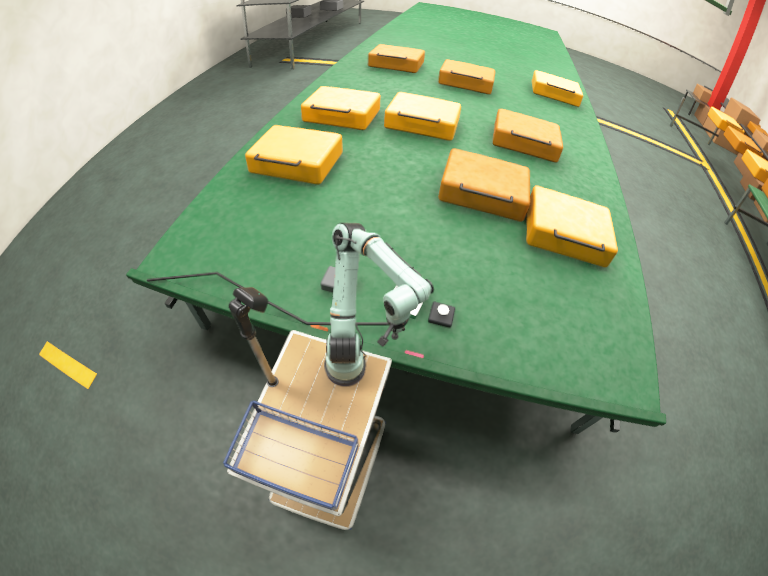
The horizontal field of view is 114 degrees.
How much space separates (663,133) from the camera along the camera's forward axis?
223.13 inches

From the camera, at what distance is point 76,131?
12.589ft

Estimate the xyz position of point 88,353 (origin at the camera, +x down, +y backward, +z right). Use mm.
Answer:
(546, -2526, -2465)

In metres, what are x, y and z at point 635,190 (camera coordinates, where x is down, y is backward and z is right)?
(-1.297, -4.263, 3.346)

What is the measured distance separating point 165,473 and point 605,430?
309.9 centimetres

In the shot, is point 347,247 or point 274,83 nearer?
point 347,247

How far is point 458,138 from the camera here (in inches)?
117.06

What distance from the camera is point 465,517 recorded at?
204.2 centimetres

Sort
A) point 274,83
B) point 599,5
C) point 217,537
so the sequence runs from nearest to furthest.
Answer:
1. point 217,537
2. point 274,83
3. point 599,5

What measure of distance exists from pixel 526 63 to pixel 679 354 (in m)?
4.182

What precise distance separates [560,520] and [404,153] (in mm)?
2818

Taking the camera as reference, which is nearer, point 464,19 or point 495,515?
point 495,515

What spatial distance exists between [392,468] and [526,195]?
1.909 m

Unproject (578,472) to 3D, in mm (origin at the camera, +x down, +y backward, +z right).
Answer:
(1264, -2200, 1332)

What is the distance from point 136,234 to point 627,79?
10868 mm

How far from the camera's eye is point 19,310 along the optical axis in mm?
2692

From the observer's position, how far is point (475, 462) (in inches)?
89.11

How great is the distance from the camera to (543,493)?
212.4cm

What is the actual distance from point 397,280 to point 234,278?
1.188 meters

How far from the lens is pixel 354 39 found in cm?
712.9

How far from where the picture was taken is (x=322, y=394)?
1518mm

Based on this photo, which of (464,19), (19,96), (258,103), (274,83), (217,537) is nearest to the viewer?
(217,537)

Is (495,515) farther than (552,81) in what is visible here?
No
